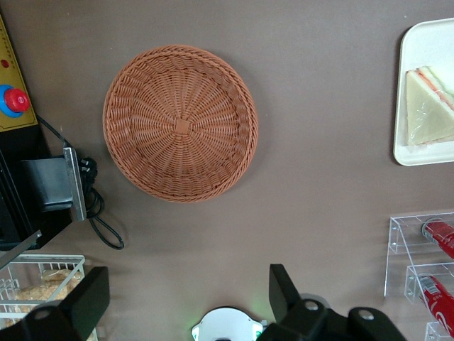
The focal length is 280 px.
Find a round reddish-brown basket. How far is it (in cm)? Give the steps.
Position in the image: (180, 126)
Edge pixels: (180, 45), (180, 202)
Span in the image = 202 - 45 = 157 px
Physical span ≈ 29.1 cm
Distance from the camera = focal length * physical span / span in the image = 280 * 29.1 / 157 = 51.9 cm
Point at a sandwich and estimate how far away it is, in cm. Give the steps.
Position in the image: (429, 83)
Edge pixels: (429, 66), (431, 142)
Span in the image = sqrt((431 - 429)^2 + (142 - 66)^2) = 76 px
Physical span ≈ 14.1 cm
Distance from the camera = focal length * physical span / span in the image = 280 * 14.1 / 76 = 51.9 cm
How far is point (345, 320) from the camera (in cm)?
10.4
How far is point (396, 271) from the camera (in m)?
0.656
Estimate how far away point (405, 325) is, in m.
0.707
